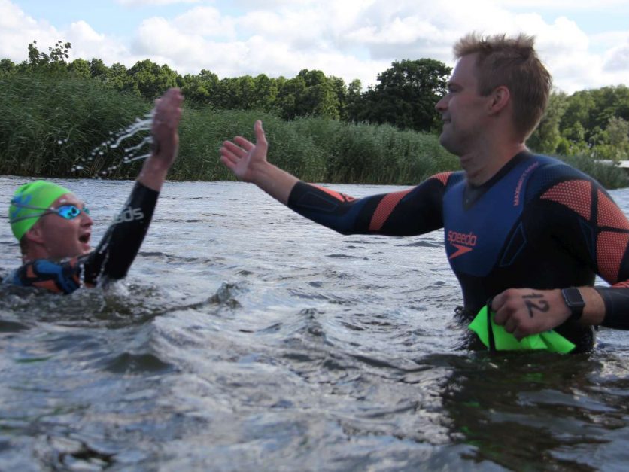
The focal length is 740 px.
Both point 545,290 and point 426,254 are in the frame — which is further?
point 426,254

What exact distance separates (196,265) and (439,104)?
11.4ft

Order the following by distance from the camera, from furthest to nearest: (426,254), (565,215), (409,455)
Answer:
1. (426,254)
2. (565,215)
3. (409,455)

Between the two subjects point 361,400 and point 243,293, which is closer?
point 361,400

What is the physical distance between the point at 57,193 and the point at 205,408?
101 inches

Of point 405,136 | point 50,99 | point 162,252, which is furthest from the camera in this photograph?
point 405,136

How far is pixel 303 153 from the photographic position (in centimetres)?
2348

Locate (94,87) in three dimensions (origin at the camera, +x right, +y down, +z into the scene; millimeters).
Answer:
(-5161, -3476, 17319)

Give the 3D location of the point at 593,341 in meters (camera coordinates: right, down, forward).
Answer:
(1.43, 0.54, 3.83)

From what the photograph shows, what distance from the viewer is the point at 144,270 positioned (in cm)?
611

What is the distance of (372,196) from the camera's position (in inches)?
167

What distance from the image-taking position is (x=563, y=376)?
331 centimetres

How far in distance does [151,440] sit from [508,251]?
1.99 metres

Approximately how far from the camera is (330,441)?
230 centimetres

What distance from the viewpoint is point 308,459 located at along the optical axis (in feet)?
7.07

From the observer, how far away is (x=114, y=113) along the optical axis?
1678 centimetres

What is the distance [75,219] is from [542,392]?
9.74 ft

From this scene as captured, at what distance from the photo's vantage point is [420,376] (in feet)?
10.5

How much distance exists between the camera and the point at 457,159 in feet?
108

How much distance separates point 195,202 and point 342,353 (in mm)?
9810

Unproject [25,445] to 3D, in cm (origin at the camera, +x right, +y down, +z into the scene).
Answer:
(-81, 59, 208)

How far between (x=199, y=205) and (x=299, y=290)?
23.7 ft
